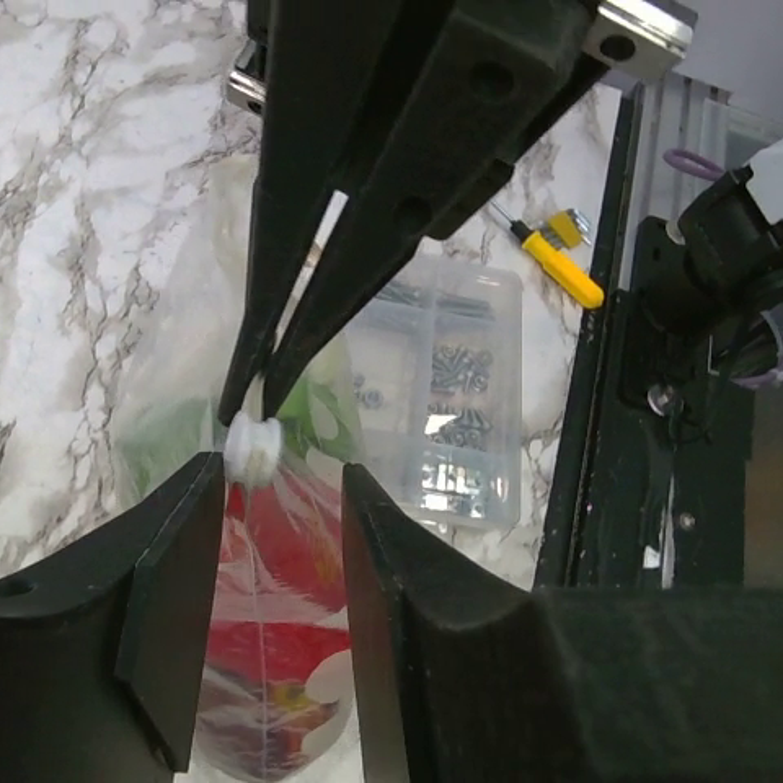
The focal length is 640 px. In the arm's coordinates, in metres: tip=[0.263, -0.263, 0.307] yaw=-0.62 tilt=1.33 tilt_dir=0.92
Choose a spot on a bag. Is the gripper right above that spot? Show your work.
Bag: at (276, 700)
Where the gripper would land: (269, 513)
Error right in the picture ≈ 0.008 m
Error up in the picture ≈ -0.046 m
Picture right, in the arm's axes = (cos(yaw), sin(yaw)) = (cos(-0.62), sin(-0.62)) = (0.814, -0.581)
Picture up, in the arm's axes = (-sin(yaw), cos(yaw)) = (0.581, 0.814)
Move = error right × picture right + error up × picture up = 0.008 × (0.814, -0.581) + (-0.046) × (0.581, 0.814) = (-0.020, -0.042) m
Target = tip + move = (0.263, -0.263) + (-0.020, -0.042) = (0.243, -0.305) m
Length of the move = √((-0.020)² + (-0.042)²) = 0.047 m
Lined up (within 0.02 m)? 0.047 ≥ 0.02, so no
